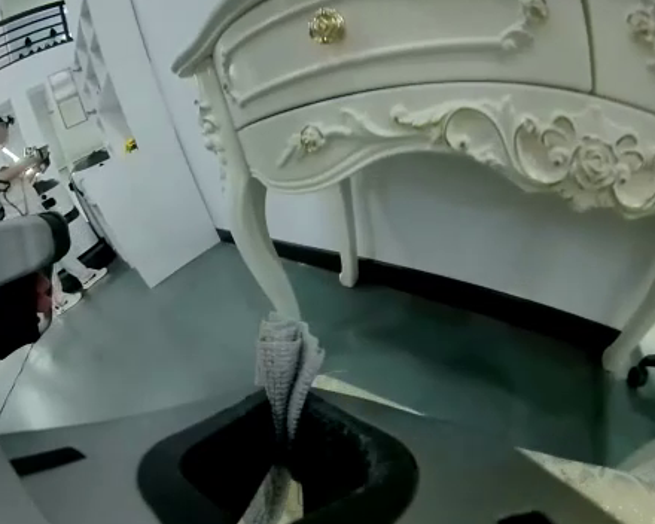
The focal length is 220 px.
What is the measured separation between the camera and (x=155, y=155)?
0.994 meters

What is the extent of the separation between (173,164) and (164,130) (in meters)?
0.212

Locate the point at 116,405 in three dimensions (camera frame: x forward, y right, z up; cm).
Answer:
(53.9, -79.9, -56.2)

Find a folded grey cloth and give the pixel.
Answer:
[285, 358]

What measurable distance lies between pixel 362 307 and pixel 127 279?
1645mm

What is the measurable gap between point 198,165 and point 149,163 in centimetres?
28.7

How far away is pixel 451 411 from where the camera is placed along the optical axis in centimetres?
47.9

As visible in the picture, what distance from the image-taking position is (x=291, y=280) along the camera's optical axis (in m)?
0.973

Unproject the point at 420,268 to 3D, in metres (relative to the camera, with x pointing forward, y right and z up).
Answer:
(0.748, 0.314, -0.020)

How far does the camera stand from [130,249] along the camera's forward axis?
0.971 metres

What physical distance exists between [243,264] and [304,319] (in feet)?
1.820

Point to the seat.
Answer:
(606, 503)

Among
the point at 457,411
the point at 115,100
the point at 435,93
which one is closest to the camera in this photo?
the point at 435,93

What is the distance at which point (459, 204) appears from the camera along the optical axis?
57.4 centimetres

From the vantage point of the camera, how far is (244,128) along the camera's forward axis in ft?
0.865

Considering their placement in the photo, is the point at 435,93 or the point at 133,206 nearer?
the point at 435,93

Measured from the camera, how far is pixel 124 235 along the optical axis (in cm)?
93.5

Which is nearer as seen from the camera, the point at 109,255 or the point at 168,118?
the point at 168,118

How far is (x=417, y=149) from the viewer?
19.0cm
